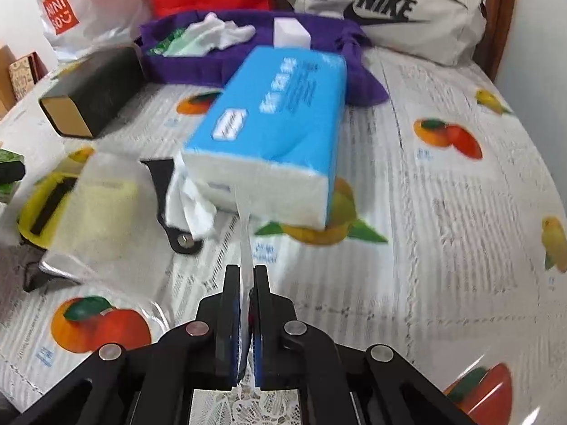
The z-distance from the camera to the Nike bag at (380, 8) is 0.306m.
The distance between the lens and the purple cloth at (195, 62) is 0.289m.
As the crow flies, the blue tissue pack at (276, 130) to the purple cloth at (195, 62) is 0.193m.
